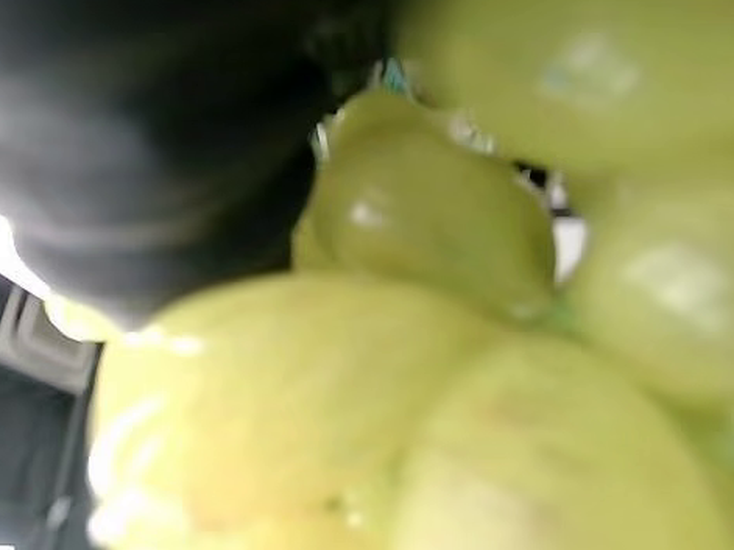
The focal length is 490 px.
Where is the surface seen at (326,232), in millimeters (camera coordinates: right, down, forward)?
(-6, -6, 73)

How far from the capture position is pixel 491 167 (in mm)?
72

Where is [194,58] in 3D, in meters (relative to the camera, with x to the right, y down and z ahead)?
(-0.016, -0.020, 0.048)

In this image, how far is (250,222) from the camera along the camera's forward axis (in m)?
0.063

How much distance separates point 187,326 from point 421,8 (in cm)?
4.8

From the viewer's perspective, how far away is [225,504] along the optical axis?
0.058 metres

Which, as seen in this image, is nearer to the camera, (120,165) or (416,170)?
(120,165)

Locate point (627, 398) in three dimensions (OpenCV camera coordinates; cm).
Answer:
(2.9, 1.4, 5.5)

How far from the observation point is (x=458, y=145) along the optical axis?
0.239 feet

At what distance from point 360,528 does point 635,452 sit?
0.105ft

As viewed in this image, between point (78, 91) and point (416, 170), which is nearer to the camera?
point (78, 91)

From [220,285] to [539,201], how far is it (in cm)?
4.7

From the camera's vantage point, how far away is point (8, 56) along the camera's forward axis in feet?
0.146

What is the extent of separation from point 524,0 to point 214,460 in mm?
63

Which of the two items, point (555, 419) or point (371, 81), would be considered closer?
point (555, 419)

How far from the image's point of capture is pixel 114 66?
0.152 ft

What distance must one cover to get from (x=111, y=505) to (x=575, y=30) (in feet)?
0.261

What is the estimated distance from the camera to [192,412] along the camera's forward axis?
60 millimetres

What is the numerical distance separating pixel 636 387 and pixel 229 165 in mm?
52

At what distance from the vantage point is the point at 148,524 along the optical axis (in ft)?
0.198

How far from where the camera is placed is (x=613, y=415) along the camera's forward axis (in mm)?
53
